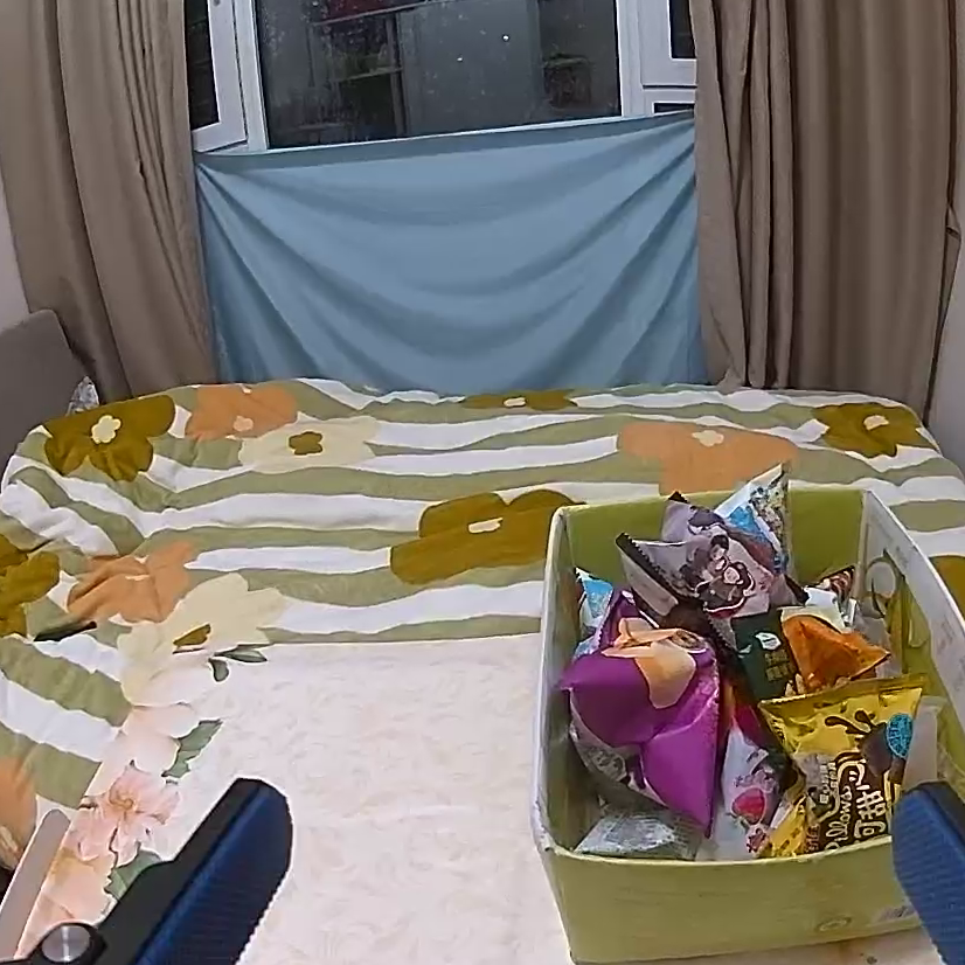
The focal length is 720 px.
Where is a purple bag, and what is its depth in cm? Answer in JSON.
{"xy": [645, 696], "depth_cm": 33.5}
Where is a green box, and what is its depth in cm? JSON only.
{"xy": [626, 908], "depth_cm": 30.0}
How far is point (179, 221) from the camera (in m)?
1.22
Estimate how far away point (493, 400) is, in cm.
136.0
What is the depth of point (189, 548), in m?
1.02
